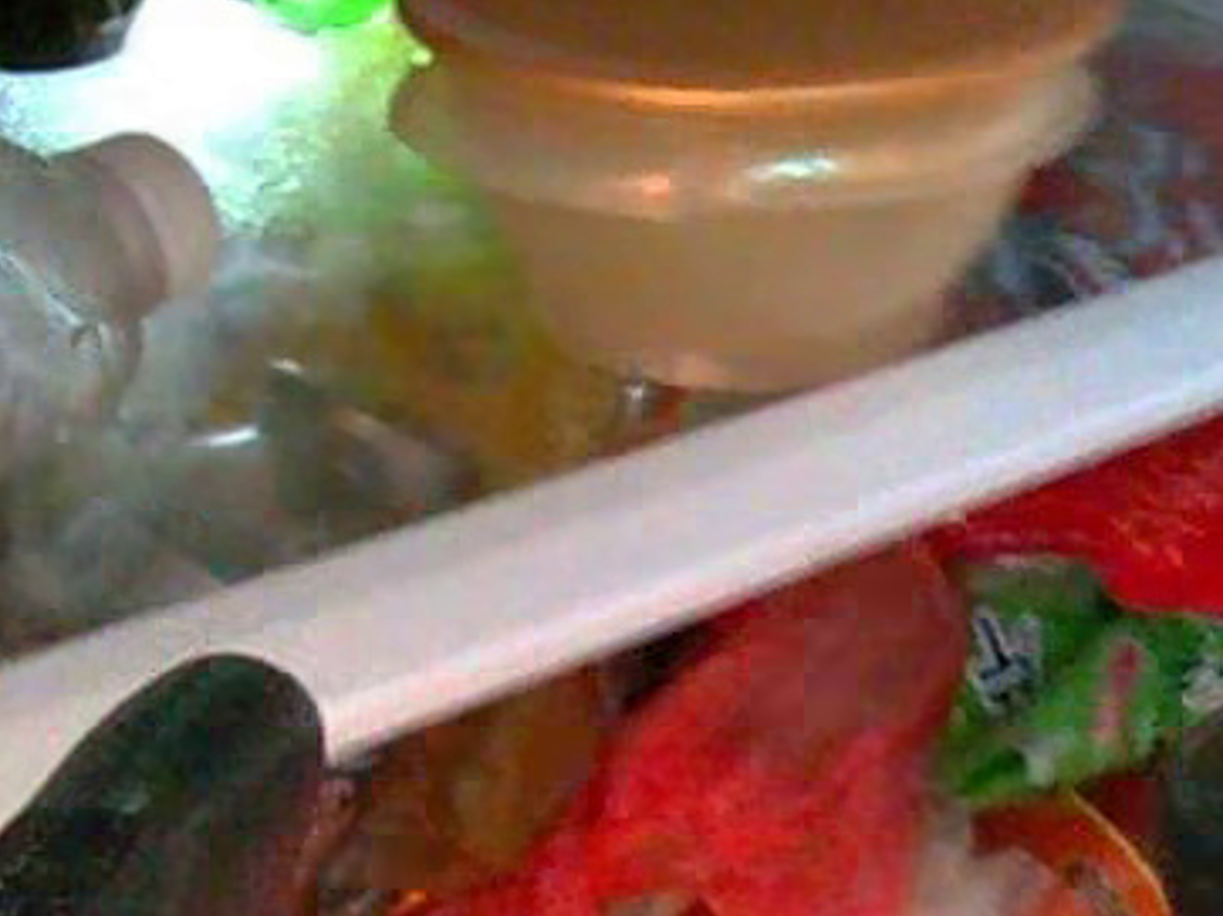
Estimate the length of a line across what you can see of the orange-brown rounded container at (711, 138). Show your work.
Actual size: about 11.3 cm
Opposite edges: (407, 138), (1069, 138)
Apparent size = 1069 - 407 = 662 px
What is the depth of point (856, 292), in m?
0.239
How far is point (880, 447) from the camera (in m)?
0.245
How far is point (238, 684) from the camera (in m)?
0.095
